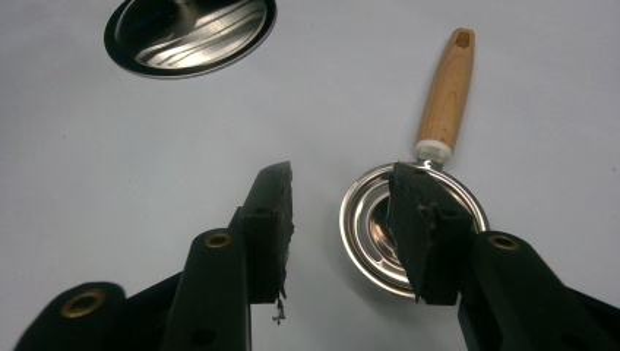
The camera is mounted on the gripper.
Q: closer to camera: the surface at <475, 111> or the round steel ladle at <376, 231>?
A: round steel ladle at <376, 231>
Q: The surface at <380, 179> — depth? (Unit: metres) A rough figure will do. Leave out the unit.
A: 0.17
Q: Depth to the surface at <220, 155>, please. (Unit: metres) A rough figure will do. Leave out the unit.
A: 0.20
Q: How far does the surface at <307, 278> lie from the point of view of this shot? (Unit: metres) A rough figure will do. Leave out the unit.
A: 0.16
Q: Calculate the distance from the surface at <475, 111> to the surface at <220, 155>. (Unit: metres) A rough figure will do. Leave out the unit.
A: 0.17
